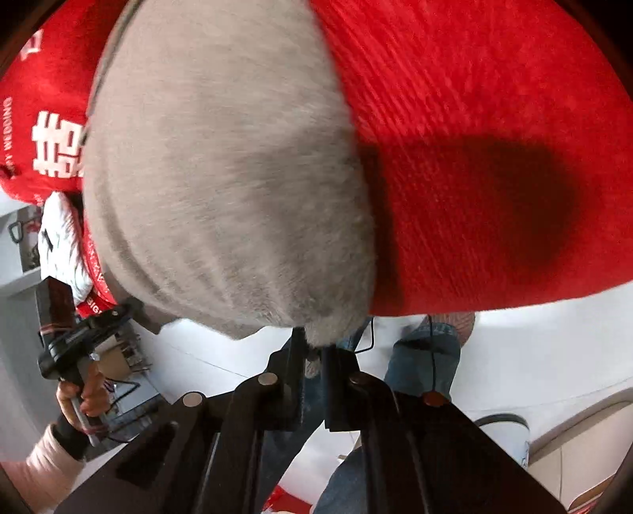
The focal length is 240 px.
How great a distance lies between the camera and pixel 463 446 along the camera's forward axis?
4.7 cm

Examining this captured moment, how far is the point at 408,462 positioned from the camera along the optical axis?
1.72 inches

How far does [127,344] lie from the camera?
8.805 feet

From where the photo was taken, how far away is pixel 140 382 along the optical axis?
8.626 feet

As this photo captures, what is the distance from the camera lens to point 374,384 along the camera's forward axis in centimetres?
7.5

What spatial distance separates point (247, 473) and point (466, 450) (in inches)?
2.38

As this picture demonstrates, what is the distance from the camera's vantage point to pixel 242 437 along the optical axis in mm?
53

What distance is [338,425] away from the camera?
6.6 cm

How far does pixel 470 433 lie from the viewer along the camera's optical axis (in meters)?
0.050

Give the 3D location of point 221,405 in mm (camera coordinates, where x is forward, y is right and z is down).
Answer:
(68, -30, 45)

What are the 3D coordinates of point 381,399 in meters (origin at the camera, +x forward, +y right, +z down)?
(0.068, 0.022, 0.041)
